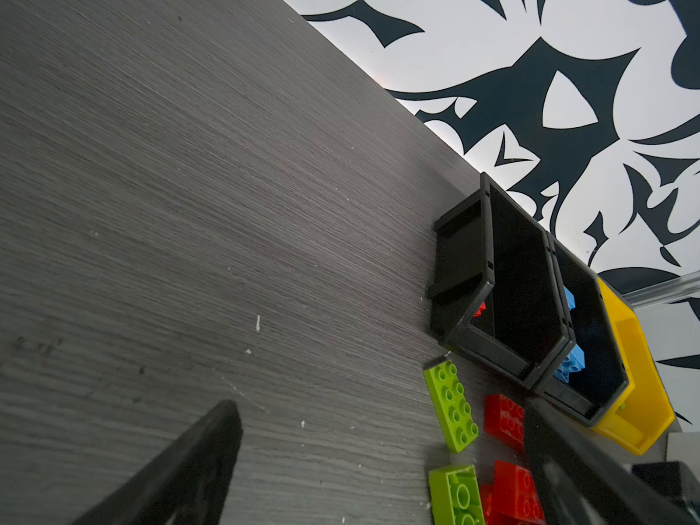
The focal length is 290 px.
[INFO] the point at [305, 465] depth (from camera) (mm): 188
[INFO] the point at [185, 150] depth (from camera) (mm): 229
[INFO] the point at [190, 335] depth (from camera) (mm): 184
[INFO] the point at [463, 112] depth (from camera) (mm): 475
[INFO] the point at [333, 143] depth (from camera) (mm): 323
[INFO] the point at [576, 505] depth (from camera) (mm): 72
